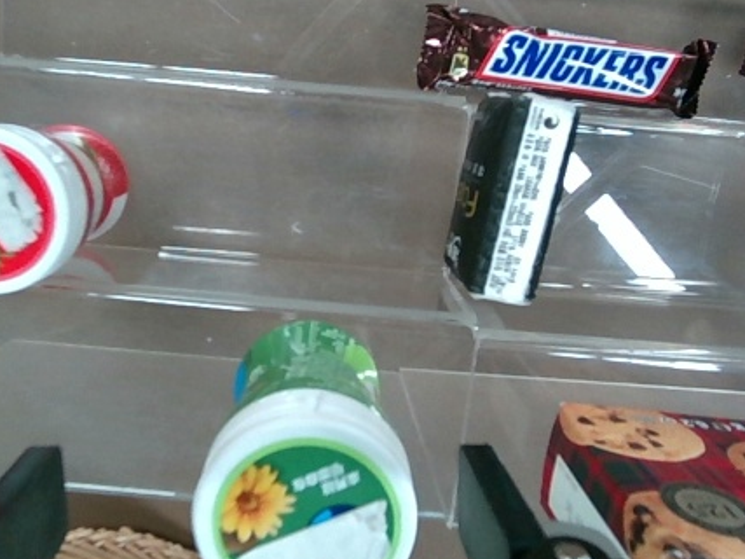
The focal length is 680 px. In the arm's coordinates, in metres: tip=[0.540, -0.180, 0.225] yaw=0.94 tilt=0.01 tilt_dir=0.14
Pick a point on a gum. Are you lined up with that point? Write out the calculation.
Gum: pixel (302, 486)
Where the gripper would land: (265, 442)
Gap right in the picture ≈ 0.009 m
Gap up in the picture ≈ -0.011 m
Picture right, in the arm's axes = (cos(yaw), sin(yaw)) = (cos(0.94), sin(0.94)) = (0.590, 0.808)
Picture up, in the arm's axes = (-sin(yaw), cos(yaw)) = (-0.808, 0.590)
Move = gap right · picture right + gap up · picture up = 0.009 · (0.590, 0.808) + (-0.011) · (-0.808, 0.590) = (0.014, 0.001) m
Goal = tip + move = (0.540, -0.180) + (0.014, 0.001) = (0.554, -0.179) m
Length of the move = √(0.014² + 0.001²) = 0.014 m
Lined up (within 0.02 m)? 0.014 < 0.02, so yes
